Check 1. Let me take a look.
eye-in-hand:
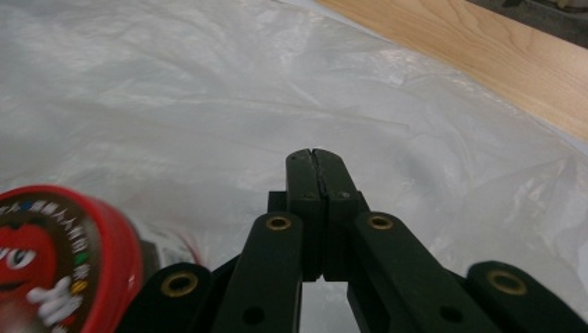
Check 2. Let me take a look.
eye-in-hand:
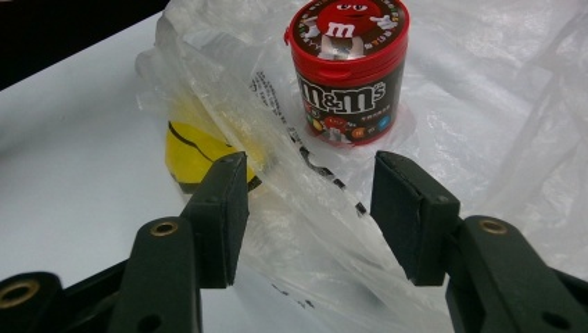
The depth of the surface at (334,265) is 16.7cm.
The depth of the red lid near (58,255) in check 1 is 8.6cm.
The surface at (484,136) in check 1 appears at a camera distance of 17.1cm.
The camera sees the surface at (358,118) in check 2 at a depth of 18.2cm.
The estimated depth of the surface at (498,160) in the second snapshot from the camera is 18.1cm.
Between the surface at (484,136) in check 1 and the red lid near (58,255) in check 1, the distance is 20.1cm.
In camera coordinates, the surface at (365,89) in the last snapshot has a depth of 16.2cm.
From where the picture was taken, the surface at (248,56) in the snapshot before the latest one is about 22.3cm away.
